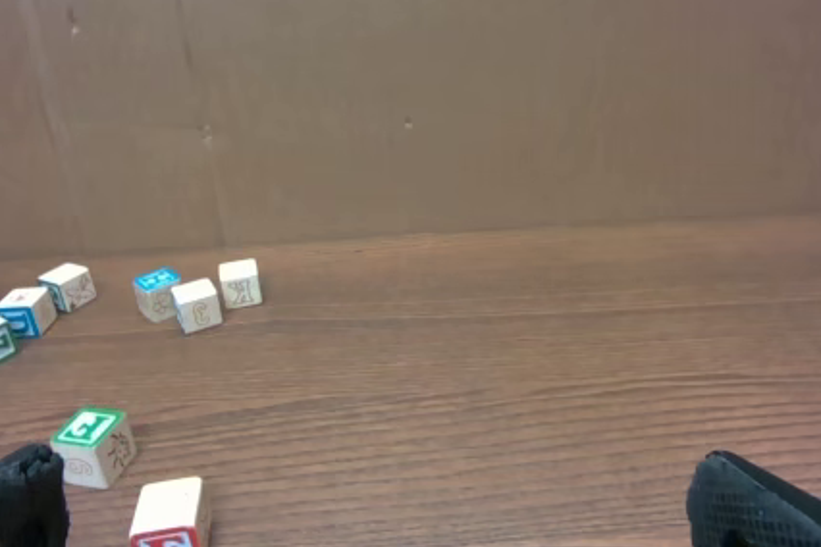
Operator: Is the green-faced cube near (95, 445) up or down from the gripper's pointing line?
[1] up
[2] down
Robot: [2]
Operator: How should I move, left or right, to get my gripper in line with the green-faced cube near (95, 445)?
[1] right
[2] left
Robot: [2]
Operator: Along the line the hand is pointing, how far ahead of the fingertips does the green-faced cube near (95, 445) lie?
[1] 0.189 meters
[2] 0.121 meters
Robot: [1]
